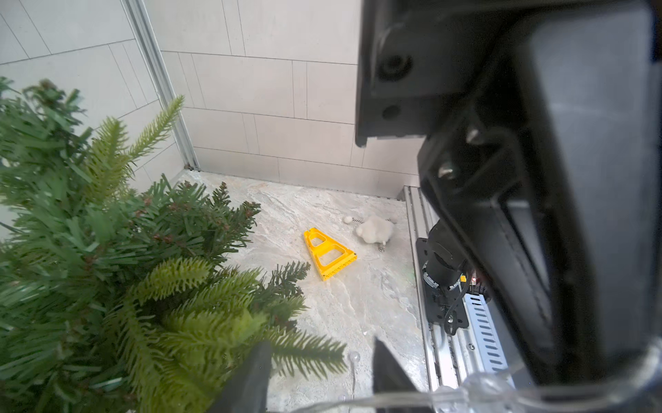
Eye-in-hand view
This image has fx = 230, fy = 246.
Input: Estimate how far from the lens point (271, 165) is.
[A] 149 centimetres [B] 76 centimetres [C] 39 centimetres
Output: B
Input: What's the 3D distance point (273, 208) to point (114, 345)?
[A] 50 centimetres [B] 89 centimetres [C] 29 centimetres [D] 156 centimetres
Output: A
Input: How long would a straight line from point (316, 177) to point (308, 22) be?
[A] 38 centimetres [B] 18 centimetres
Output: A
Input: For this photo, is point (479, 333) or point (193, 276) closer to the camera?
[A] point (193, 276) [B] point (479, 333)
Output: A
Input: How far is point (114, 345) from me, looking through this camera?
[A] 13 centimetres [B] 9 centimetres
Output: A
